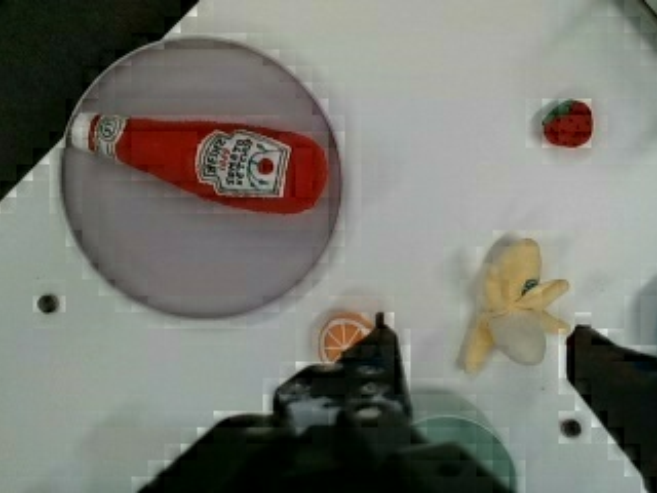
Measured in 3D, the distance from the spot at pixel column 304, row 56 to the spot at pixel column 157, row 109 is 14.8 centimetres.
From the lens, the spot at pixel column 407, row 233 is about 60.2 centimetres away.
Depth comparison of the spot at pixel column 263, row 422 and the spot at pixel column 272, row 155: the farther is the spot at pixel column 272, row 155.
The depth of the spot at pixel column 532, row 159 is 59.7 centimetres.
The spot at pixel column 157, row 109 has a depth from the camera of 60.0 centimetres.
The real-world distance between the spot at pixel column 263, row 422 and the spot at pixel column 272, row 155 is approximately 44.6 centimetres.
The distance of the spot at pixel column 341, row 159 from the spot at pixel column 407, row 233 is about 9.4 centimetres.
